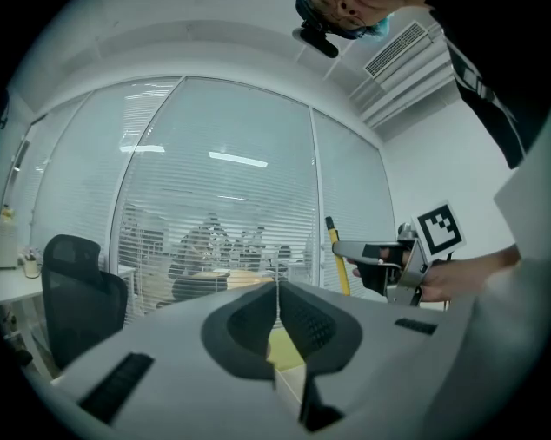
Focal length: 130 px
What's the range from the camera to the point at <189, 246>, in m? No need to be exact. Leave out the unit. 0.51
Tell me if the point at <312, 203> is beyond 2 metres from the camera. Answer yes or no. No.
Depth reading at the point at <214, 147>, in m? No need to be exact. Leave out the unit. 0.60
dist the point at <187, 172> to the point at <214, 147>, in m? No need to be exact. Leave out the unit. 0.19
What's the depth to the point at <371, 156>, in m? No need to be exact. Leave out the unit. 1.16
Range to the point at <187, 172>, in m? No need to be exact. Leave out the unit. 0.54
